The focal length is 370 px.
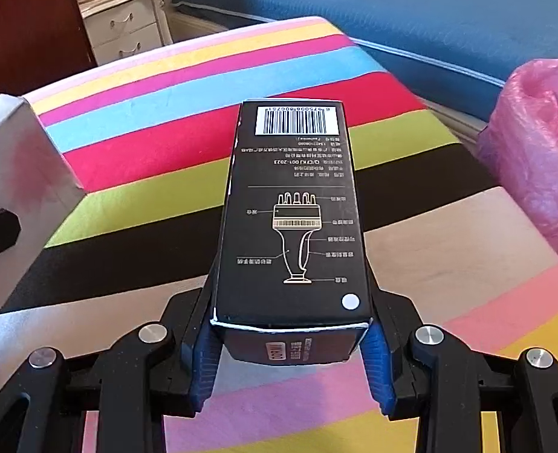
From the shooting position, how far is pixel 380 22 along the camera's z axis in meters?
0.78

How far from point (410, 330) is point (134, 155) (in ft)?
0.78

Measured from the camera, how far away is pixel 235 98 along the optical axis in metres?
0.29

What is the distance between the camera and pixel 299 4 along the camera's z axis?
0.95 meters

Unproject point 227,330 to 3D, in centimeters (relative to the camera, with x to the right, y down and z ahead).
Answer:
(-1.2, 2.5, 8.8)

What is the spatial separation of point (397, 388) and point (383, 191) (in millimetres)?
150

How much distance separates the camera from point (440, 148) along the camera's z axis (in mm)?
224

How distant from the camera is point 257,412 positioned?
0.444ft

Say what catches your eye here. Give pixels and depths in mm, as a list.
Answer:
- striped worktop (142, 113): 301 mm
- blue bed (469, 16): 723 mm

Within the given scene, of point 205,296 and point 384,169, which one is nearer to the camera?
point 205,296

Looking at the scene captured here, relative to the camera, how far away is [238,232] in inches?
3.92

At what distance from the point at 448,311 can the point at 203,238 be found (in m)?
0.13

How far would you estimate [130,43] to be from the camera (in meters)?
1.41

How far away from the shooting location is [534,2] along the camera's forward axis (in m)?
0.81

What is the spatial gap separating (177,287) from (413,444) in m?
0.13

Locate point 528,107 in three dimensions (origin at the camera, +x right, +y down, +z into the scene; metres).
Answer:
(0.162, -0.071, 0.194)

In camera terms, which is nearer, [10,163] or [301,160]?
[301,160]
